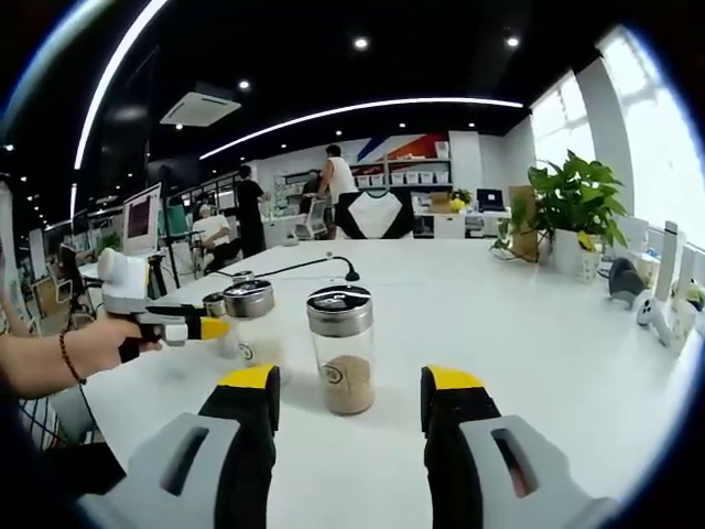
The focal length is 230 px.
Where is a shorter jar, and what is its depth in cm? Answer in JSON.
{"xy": [338, 309], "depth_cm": 16.7}
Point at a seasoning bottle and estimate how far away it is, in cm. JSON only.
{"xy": [250, 298], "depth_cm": 20.3}
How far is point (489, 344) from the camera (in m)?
0.271
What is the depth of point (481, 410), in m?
0.062
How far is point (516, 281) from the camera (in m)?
0.465
